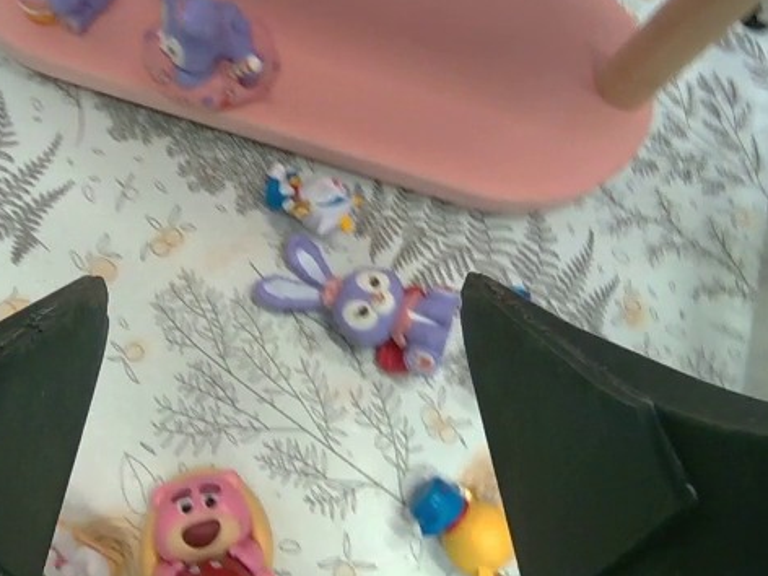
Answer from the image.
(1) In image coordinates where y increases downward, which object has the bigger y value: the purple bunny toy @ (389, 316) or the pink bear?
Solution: the pink bear
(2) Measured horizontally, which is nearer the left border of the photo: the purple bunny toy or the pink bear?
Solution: the pink bear
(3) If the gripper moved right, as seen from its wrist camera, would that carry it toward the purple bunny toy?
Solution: yes
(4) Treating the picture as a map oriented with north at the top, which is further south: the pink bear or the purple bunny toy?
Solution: the pink bear
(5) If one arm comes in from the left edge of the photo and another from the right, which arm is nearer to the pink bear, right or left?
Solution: left
